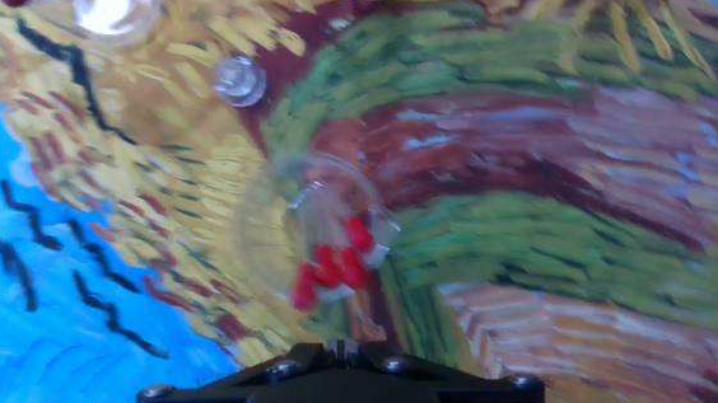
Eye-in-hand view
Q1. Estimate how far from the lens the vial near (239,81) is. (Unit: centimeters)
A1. 43.0 centimeters

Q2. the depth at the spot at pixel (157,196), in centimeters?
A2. 43.4 centimeters

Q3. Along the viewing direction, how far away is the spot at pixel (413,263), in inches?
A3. 16.6 inches

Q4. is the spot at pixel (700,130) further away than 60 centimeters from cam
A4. nope

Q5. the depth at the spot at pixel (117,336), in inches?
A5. 17.1 inches

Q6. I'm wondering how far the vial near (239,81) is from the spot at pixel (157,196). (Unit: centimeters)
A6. 10.7 centimeters

